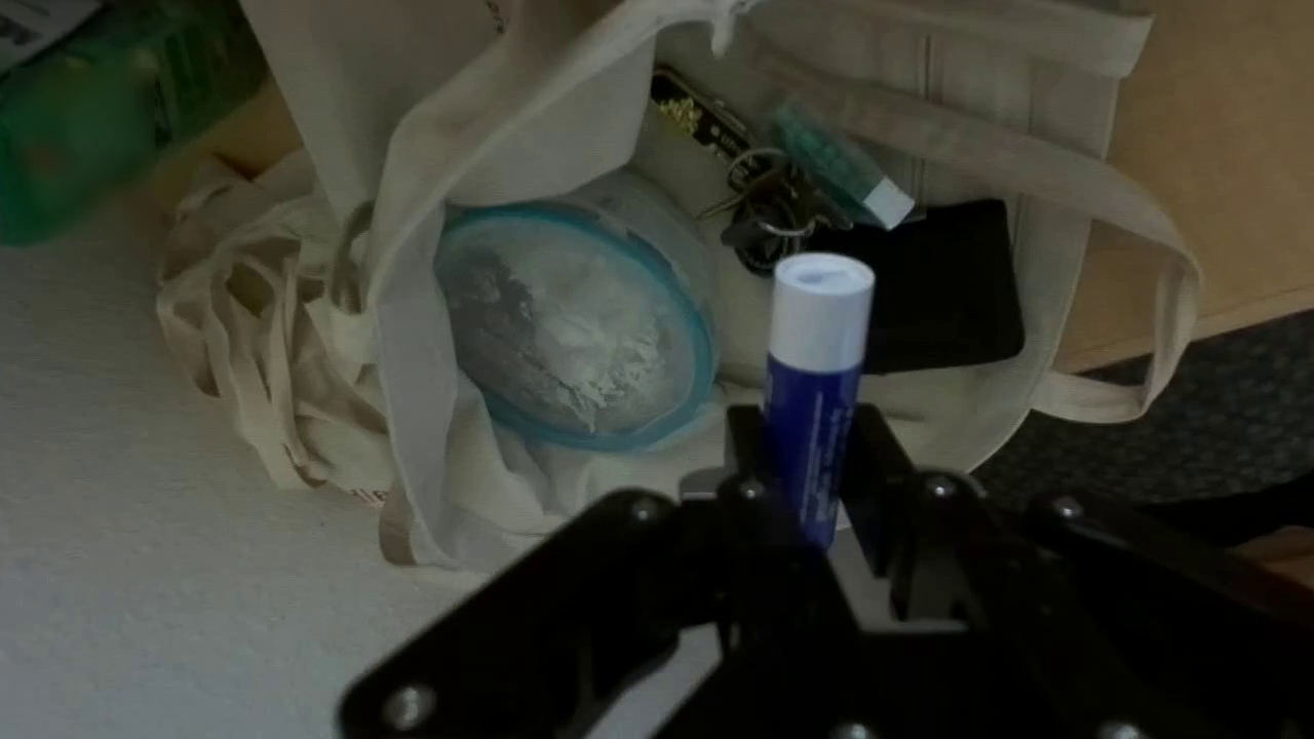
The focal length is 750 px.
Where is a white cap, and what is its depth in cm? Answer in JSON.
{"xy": [821, 318], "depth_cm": 13.8}
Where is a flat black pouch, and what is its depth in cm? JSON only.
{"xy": [951, 294], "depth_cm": 36.7}
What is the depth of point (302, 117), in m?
0.38
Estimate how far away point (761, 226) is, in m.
0.36
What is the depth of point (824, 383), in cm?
14.4
